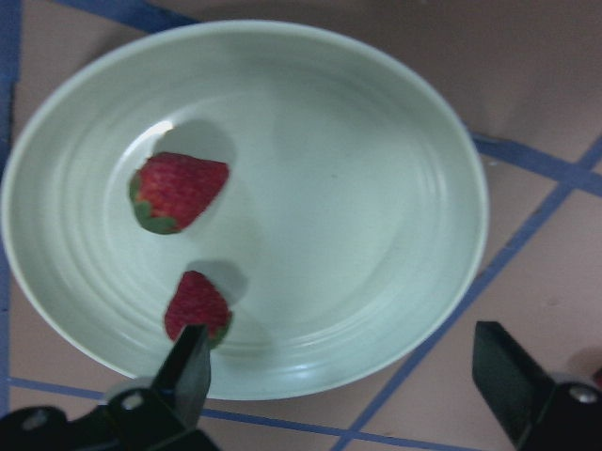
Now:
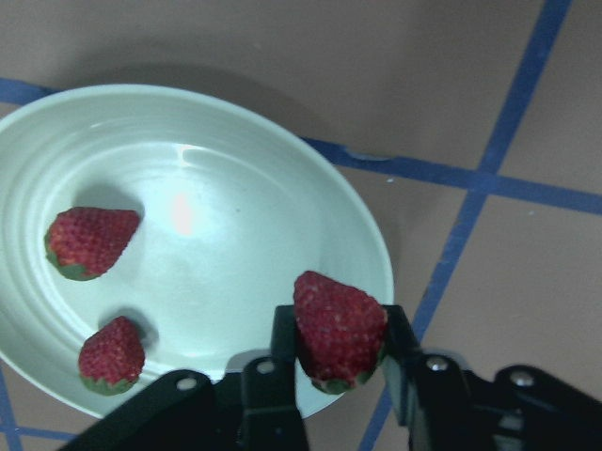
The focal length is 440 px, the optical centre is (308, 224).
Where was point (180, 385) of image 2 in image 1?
on the gripper
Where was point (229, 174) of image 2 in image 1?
[341, 137]
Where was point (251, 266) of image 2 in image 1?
[331, 234]
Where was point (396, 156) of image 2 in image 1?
[505, 140]
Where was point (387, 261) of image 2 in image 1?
[482, 245]
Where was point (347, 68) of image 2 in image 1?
[489, 42]
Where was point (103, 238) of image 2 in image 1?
[201, 191]
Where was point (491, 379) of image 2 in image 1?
hidden
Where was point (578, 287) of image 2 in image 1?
out of view
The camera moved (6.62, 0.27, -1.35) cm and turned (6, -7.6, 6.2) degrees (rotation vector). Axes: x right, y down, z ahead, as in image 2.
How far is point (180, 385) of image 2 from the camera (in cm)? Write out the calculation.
Match in image 1: it moves with the camera, so can't triangulate
Depth ≈ 10.3 cm
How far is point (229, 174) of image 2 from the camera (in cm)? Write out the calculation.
Match in image 1: (341, 137)
Lens distortion: small
Without the rotation = (341, 137) rotated by (-6, 7.6, -6.2) degrees = (392, 177)
Shift in x = 392 - 229 = 163 px
Pixels from centre = 392 - 308 = 84 px
Depth = (focal length * move right - pixels from centre * move ahead) / shift = (440 * 6.62 - 84 * (-1.35)) / 163 = (2912.8 - (-113.4)) / 163 = 3026.2 / 163 = 18.6 cm
